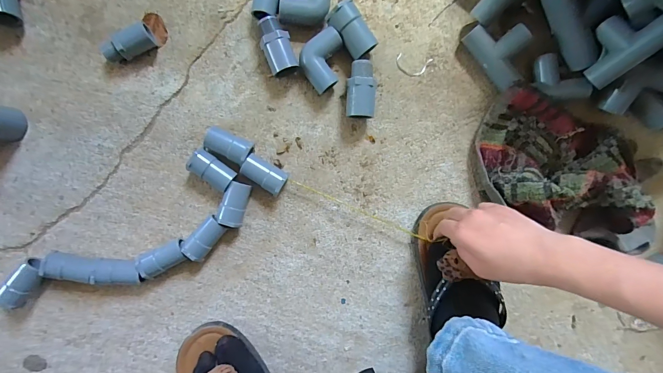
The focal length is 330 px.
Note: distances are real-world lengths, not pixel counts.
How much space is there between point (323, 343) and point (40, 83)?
0.470 m

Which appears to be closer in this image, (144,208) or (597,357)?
(144,208)

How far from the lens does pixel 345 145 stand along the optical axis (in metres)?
0.413

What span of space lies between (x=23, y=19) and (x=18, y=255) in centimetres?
27.7

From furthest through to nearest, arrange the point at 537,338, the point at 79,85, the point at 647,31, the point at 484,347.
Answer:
the point at 537,338 → the point at 79,85 → the point at 647,31 → the point at 484,347

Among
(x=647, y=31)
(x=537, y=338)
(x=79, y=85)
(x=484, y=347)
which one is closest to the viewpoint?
(x=484, y=347)

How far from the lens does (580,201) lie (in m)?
0.402

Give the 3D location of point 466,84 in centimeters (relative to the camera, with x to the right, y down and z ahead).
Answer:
(17.2, -13.0, 42.0)

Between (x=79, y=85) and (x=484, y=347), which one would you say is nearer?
(x=484, y=347)

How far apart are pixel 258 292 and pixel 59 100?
0.331 metres

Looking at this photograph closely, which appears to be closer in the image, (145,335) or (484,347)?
(484,347)

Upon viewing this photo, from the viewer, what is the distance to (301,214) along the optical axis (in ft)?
1.365

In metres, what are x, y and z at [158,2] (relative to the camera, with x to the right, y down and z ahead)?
(-0.205, -0.217, 0.390)

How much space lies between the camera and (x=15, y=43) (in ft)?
1.269

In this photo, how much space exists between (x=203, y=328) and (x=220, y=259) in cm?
8.4

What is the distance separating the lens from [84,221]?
39.9cm

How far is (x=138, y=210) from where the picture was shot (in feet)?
1.313

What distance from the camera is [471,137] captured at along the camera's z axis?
1.388 ft

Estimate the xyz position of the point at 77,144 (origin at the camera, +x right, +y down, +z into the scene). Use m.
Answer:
(-0.304, -0.051, 0.396)

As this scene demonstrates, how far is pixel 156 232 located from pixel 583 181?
507 millimetres

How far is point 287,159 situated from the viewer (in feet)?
1.338

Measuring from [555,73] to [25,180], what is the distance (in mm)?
645

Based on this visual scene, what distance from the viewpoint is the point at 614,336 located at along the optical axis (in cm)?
46.2
